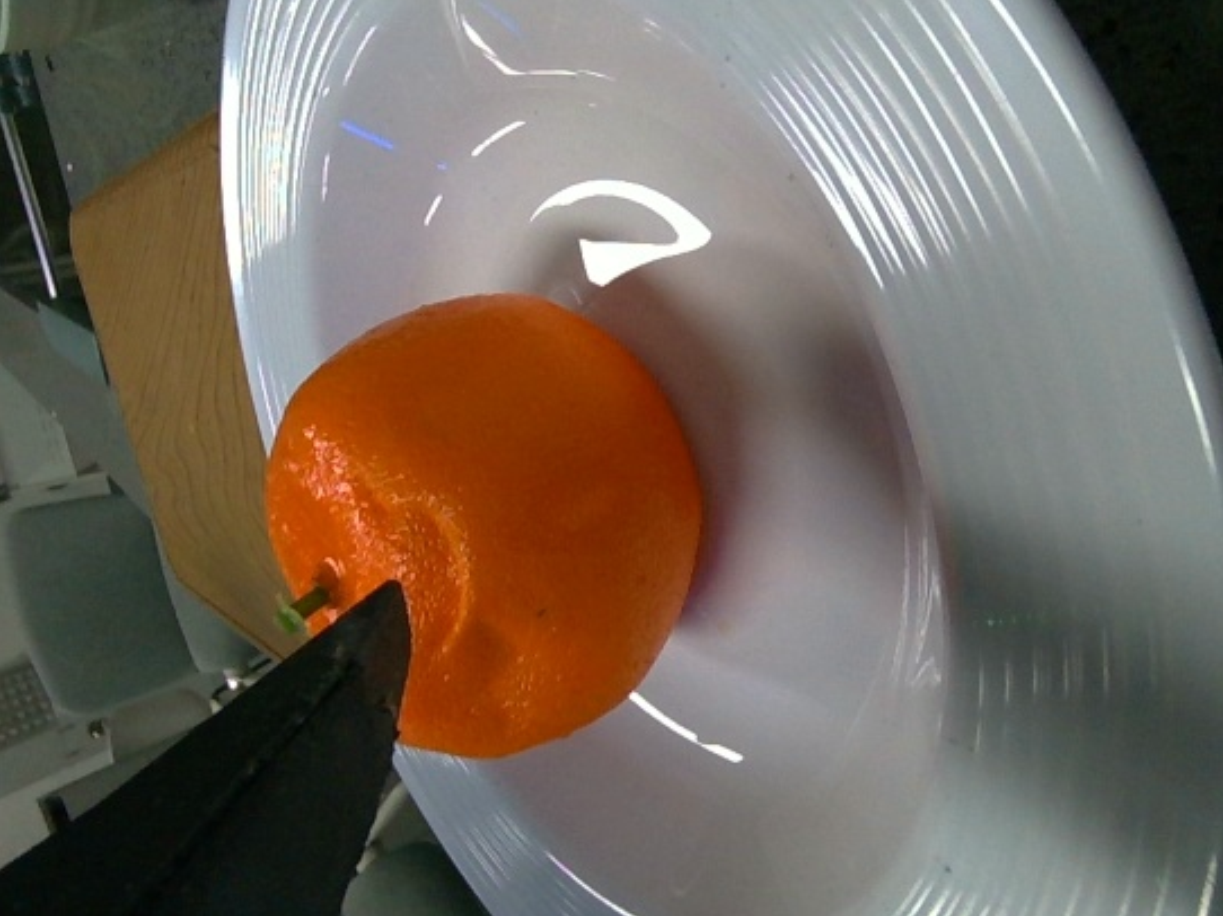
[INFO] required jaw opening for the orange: 0.06 meters.
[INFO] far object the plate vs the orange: The orange.
